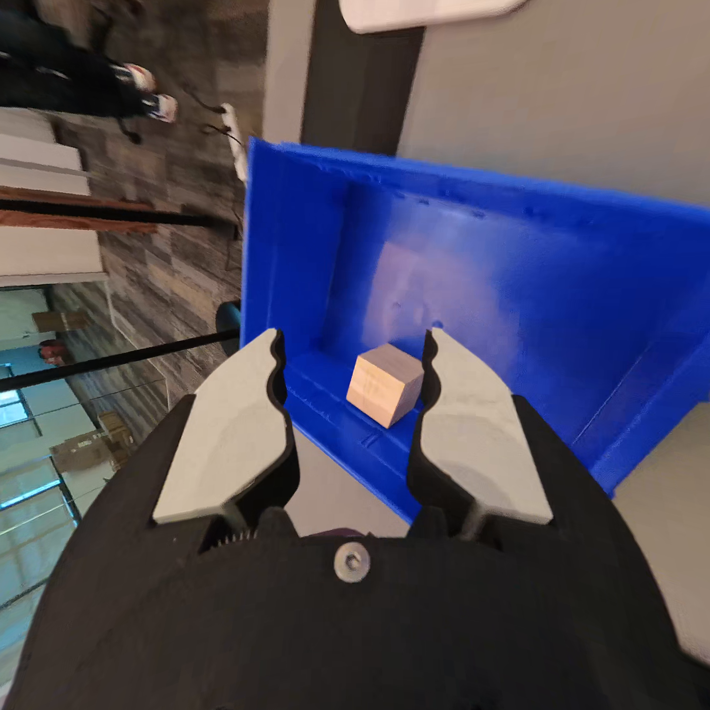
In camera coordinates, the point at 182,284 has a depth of 2.14m.
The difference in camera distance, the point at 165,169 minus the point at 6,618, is -1.52m.
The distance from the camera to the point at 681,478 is 0.19m.
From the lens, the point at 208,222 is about 1.66m away.
